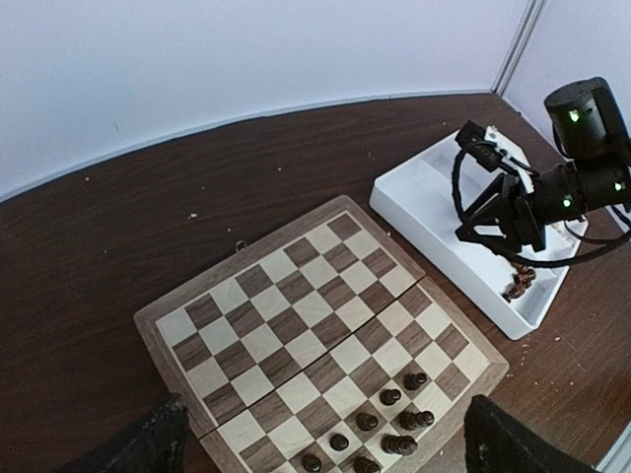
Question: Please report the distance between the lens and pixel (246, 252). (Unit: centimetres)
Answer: Roughly 36 cm from the viewpoint.

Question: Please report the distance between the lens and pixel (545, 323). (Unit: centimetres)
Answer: Roughly 37 cm from the viewpoint.

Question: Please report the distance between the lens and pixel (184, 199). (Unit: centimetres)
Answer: Roughly 42 cm from the viewpoint.

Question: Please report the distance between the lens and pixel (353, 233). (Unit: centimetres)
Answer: Roughly 38 cm from the viewpoint.

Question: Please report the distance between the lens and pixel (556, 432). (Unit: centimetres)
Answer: Roughly 29 cm from the viewpoint.

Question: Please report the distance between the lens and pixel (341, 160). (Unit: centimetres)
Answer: Roughly 49 cm from the viewpoint.

